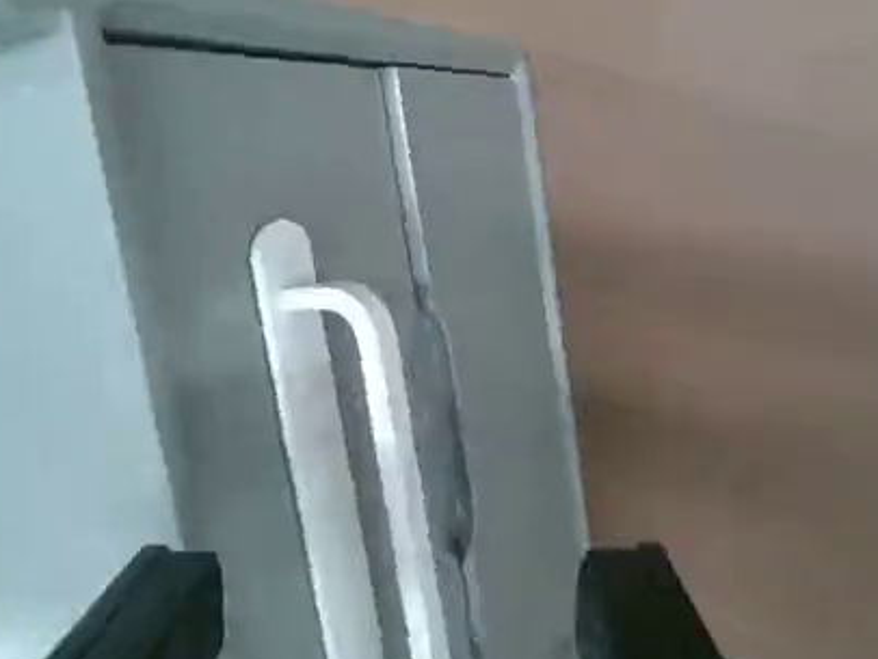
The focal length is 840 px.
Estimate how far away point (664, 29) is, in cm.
44.9
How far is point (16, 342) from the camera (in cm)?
21.6
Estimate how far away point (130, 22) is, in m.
0.21
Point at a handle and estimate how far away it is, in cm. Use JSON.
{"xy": [290, 297], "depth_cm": 25.6}
